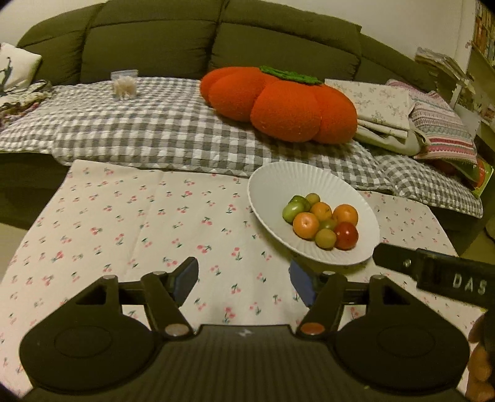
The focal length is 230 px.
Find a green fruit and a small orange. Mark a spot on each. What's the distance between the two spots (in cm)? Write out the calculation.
Green fruit: at (293, 208), depth ≈ 31.8 cm
Small orange: at (305, 225), depth ≈ 29.2 cm
Gap across the image ≈ 2.4 cm
Depth gap = 31.8 - 29.2 = 2.6 cm
Straight-line distance = sqrt(gap across the image^2 + depth gap^2) = sqrt(2.4^2 + 2.6^2) = 3.5 cm
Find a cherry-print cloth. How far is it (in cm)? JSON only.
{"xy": [126, 222], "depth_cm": 29.0}
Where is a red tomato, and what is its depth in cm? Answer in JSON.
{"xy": [346, 232], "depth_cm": 28.1}
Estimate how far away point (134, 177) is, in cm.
36.4
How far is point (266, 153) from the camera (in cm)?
41.3
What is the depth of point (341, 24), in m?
0.683
